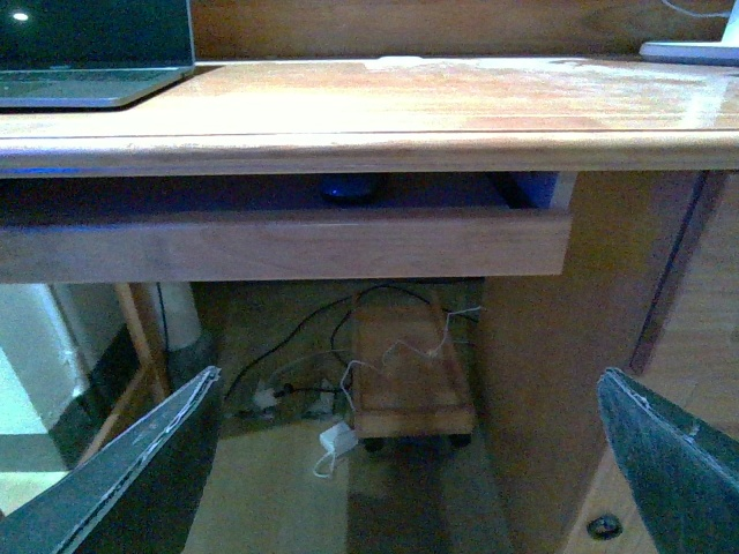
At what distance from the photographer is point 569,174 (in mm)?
322

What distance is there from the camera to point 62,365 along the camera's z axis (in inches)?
35.49

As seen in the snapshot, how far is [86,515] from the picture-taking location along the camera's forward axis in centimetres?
6.1

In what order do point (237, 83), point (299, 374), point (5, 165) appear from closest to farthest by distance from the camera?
point (5, 165) → point (237, 83) → point (299, 374)

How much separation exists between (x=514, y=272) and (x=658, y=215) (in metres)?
0.141

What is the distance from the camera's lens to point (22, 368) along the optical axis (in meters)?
0.826

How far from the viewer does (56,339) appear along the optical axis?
2.910ft

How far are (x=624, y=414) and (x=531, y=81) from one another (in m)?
0.498

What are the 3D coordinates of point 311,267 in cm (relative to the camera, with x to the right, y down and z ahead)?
(-4.4, -1.1, 34.4)

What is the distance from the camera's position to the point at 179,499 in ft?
0.267

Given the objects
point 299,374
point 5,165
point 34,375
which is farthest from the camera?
point 299,374

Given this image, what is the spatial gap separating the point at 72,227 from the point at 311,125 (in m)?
0.186

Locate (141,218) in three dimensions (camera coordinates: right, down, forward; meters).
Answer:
(-0.166, -0.046, 0.332)

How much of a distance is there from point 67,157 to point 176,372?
0.921 metres

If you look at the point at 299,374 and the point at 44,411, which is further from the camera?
the point at 299,374

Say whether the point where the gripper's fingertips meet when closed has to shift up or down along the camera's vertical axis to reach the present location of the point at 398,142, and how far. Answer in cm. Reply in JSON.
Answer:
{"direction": "up", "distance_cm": 11.3}

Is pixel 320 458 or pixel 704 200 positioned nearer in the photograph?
pixel 704 200

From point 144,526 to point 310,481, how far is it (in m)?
0.952

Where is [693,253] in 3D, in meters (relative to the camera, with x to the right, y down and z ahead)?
(0.255, -0.023, 0.360)

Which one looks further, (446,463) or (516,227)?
(446,463)

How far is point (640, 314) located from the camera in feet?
1.376

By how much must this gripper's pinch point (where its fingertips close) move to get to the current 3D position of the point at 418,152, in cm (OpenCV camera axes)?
(2.4, -10.7, 19.8)

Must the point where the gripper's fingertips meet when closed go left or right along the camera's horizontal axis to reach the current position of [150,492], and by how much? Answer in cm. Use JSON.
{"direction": "left", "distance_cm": 4.3}

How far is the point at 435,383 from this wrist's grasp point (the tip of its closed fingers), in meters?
0.960

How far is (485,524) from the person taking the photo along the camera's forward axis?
860 mm

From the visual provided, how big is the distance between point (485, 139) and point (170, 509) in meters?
0.279

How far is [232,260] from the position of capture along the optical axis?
34.0cm
